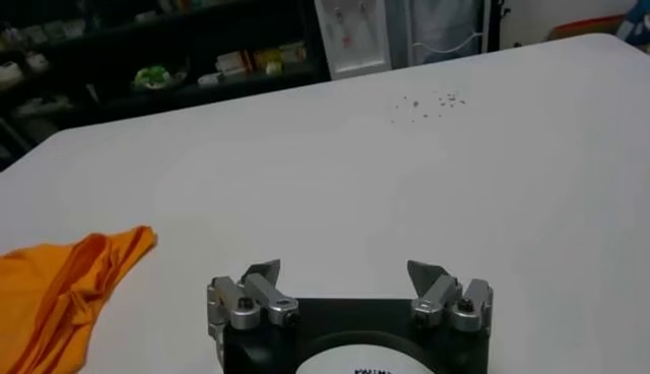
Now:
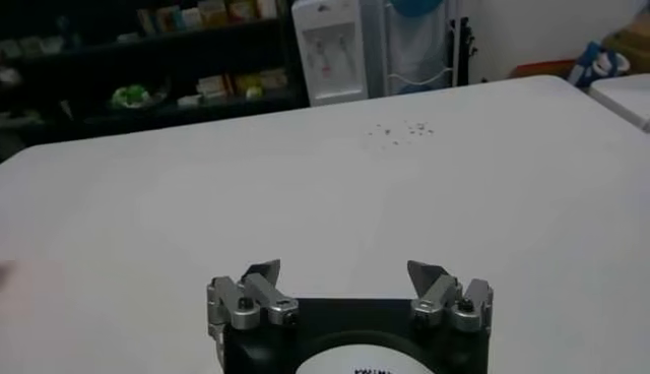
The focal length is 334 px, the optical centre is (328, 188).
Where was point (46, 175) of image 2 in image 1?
[73, 159]
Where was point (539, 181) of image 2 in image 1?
[586, 155]
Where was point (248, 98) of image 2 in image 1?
[267, 73]
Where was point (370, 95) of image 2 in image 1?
[393, 65]
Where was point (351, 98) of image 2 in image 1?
[374, 69]
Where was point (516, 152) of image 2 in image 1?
[558, 123]
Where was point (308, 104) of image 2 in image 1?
[329, 77]
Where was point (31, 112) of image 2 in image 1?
[61, 97]
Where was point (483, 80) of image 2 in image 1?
[517, 45]
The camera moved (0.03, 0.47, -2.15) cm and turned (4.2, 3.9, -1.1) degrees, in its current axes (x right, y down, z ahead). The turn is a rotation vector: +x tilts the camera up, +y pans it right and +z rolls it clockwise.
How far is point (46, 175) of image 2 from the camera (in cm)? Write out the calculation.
Same point in image 1: (73, 159)
Lens distortion: small
Corrected for the turn = (73, 159) rotated by (-4.2, -3.9, 1.1) degrees = (37, 177)
Parallax in x = 37 - 46 = -9 px, too small to triangulate
Depth ≈ 66.2 cm
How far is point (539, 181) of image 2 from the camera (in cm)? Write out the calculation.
Same point in image 1: (586, 155)
Lens distortion: small
Corrected for the turn = (586, 155) rotated by (-4.2, -3.9, 1.1) degrees = (551, 185)
Parallax in x = 551 - 539 = 12 px
Pixels from centre = 551 - 328 = 223 px
Depth = (focal length · move right - pixels from centre · move ahead) / parallax = (334 · 0.03 - 223 · (-2.15)) / 12 = (10.02 - (-479.45)) / 12 = 489.47 / 12 = 40.8 cm
